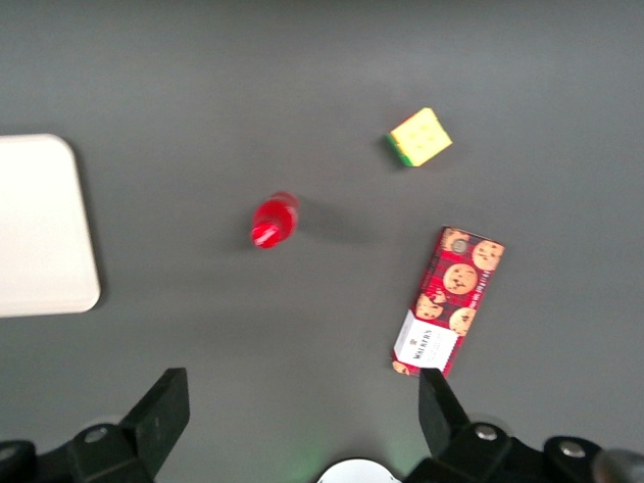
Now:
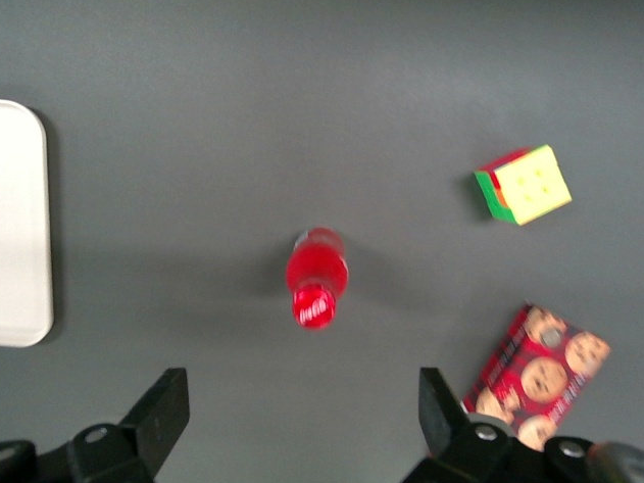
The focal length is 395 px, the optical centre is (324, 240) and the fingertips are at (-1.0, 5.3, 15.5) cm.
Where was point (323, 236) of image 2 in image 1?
[280, 197]
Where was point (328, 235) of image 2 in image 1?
[285, 196]
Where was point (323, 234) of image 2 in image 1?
[281, 195]
